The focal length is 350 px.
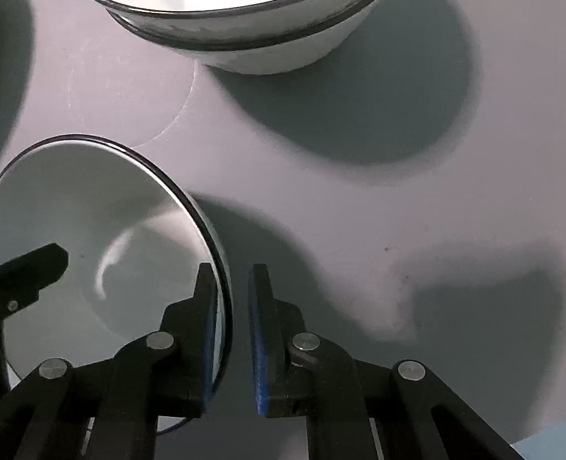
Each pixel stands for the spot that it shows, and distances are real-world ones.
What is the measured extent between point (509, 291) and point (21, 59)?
407 mm

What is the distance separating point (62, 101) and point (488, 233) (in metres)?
0.303

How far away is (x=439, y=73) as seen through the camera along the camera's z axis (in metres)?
0.179

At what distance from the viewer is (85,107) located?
0.198m

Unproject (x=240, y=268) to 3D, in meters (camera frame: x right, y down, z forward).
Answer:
(-0.025, 0.023, 0.202)

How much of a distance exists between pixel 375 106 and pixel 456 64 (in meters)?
0.064

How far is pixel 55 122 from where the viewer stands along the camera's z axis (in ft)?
0.659

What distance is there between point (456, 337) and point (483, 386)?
5.6 centimetres

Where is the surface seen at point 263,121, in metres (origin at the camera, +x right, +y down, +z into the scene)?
(-0.011, -0.062, 0.192)

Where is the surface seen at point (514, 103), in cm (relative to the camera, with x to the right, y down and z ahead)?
(15.6, -7.5, 17.7)

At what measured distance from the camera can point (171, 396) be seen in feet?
0.217

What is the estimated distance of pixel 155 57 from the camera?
0.190 m

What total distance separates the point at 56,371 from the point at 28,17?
0.297 meters

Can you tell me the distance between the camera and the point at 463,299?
0.640ft

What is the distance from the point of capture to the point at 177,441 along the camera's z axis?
0.219m

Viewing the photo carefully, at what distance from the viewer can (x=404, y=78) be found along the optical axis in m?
0.182

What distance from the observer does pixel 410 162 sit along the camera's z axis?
0.188m

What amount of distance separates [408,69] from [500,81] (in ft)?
0.224

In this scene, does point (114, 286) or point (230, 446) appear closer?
point (114, 286)
